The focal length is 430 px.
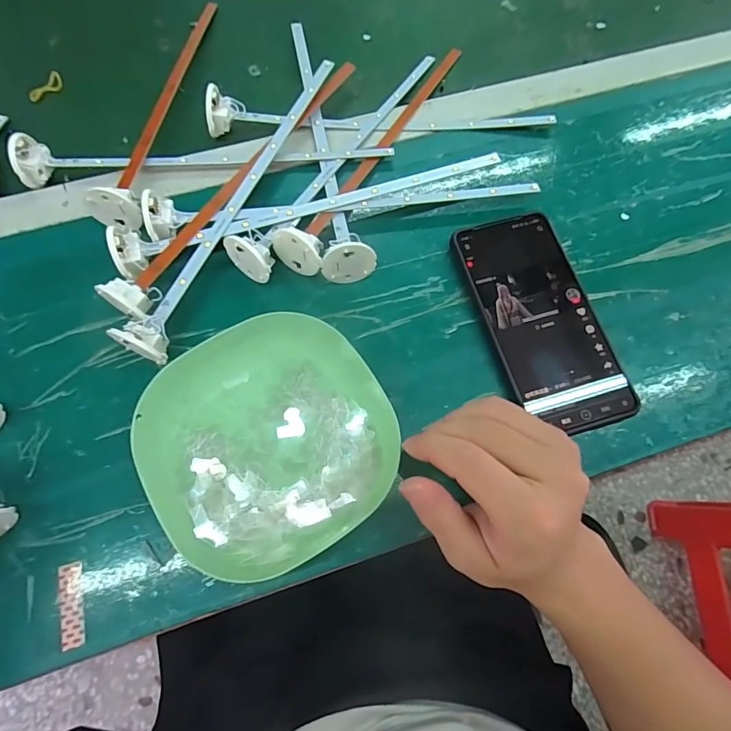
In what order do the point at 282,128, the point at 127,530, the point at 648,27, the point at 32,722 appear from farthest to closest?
the point at 32,722
the point at 648,27
the point at 282,128
the point at 127,530

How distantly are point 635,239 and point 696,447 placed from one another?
3.215ft

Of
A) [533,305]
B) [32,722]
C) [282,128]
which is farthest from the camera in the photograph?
[32,722]

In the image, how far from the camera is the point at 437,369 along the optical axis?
0.974 feet

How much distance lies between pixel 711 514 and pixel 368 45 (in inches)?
38.53

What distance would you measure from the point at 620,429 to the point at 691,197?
0.215m

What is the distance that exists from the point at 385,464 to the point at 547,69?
1.352 ft

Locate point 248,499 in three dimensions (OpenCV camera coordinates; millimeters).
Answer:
(-71, 82, 262)

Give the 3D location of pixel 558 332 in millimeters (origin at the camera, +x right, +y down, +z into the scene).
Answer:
(134, -23, 297)

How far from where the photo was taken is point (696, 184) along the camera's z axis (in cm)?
35.5

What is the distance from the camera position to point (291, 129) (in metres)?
0.347

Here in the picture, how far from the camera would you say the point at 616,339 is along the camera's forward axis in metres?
0.303

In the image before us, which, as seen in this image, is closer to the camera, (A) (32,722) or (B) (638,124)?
(B) (638,124)

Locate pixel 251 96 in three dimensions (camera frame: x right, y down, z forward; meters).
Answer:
(-0.106, -0.249, 0.398)

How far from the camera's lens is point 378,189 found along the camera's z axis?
0.327m

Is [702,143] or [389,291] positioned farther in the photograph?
[702,143]

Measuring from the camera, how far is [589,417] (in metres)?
0.278

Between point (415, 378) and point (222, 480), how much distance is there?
0.461 ft

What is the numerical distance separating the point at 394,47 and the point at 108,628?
0.528 m

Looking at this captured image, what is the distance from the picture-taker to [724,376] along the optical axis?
29.7 centimetres

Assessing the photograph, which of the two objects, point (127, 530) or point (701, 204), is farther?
point (701, 204)

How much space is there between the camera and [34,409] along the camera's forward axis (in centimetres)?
28.4

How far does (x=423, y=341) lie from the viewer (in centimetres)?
30.5
